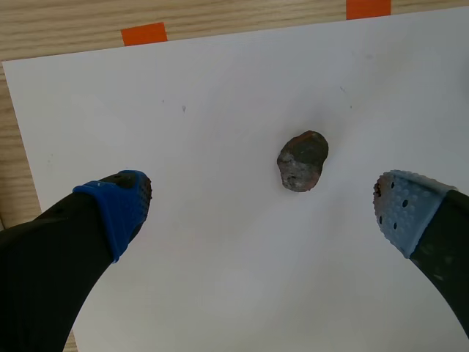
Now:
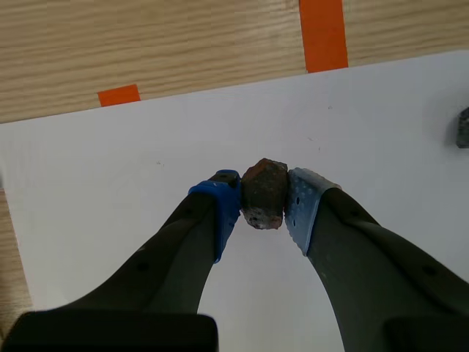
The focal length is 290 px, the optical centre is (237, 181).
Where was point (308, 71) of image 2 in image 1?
[347, 17]
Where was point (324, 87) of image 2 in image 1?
[363, 36]
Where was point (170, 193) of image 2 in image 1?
[195, 143]
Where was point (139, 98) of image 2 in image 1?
[166, 38]
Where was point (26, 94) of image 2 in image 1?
[40, 28]
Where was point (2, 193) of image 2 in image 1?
[18, 137]
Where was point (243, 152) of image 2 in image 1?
[274, 103]
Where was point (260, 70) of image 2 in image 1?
[297, 13]
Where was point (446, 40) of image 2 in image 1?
out of view
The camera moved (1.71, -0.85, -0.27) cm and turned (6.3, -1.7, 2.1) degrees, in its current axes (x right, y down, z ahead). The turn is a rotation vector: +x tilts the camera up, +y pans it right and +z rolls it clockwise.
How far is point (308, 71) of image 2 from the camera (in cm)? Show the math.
In image 1: (347, 17)
Lens distortion: small
Without the rotation = (347, 17) rotated by (-6.3, 1.7, -2.1) degrees = (345, 51)
Shift in x = 345 − 308 = 37 px
Pixels from centre = 345 − 237 = 108 px
Depth = (focal length × move right − pixels from centre × move ahead) ÷ shift = (290 × 1.71 − 108 × (-0.27)) ÷ 37 = (495.9 − (-29.16)) ÷ 37 = 525.06 ÷ 37 = 14.2 cm
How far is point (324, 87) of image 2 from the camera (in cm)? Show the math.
In image 1: (363, 36)
Lens distortion: small
Without the rotation = (363, 36) rotated by (-6.3, 1.7, -2.1) degrees = (362, 68)
Shift in x = 362 − 324 = 38 px
Pixels from centre = 362 − 237 = 125 px
Depth = (focal length × move right − pixels from centre × move ahead) ÷ shift = (290 × 1.71 − 125 × (-0.27)) ÷ 38 = (495.9 − (-33.75)) ÷ 38 = 529.65 ÷ 38 = 13.9 cm
